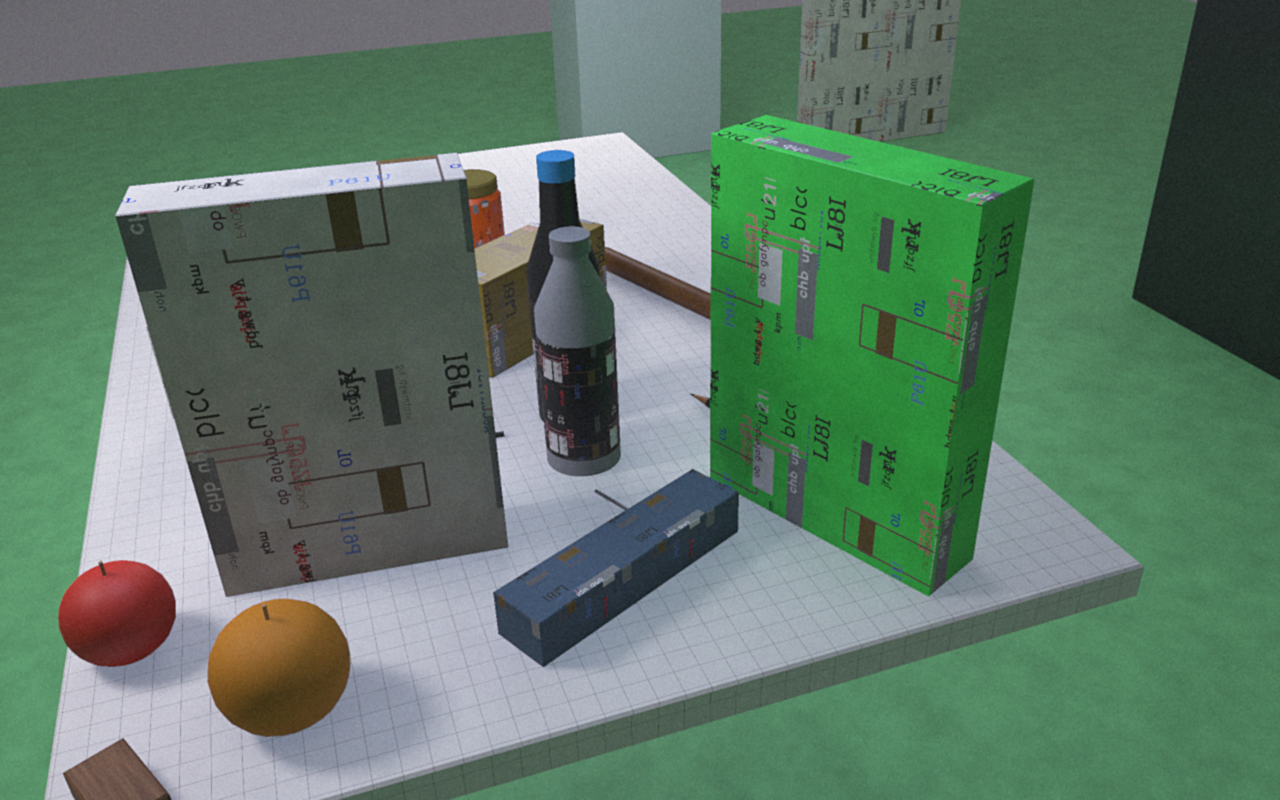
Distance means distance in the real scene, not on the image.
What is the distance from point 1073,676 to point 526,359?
94.4 cm

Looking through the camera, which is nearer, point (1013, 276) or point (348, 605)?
point (1013, 276)

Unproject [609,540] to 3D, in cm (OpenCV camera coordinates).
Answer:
(-2.1, 9.5, 73.2)

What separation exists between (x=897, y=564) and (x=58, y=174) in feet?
11.84

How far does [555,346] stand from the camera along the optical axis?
80.9 cm

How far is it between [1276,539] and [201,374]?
5.582ft

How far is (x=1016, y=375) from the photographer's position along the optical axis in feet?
7.30

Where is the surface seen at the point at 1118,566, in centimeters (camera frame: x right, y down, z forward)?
(33.2, 11.6, 75.0)

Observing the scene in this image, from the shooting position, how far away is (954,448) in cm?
67.3

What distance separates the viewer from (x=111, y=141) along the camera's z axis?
3.86m

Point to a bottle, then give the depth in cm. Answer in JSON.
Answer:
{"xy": [577, 360], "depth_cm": 81.1}

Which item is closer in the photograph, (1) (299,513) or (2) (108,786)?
(2) (108,786)

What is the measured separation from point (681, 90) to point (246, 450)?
2.94 metres

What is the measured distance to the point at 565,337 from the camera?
0.80 meters

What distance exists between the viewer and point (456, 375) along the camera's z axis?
2.325 ft

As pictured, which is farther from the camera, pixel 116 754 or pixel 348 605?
pixel 348 605

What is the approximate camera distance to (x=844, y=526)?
762mm

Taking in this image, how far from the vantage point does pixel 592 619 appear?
2.301ft
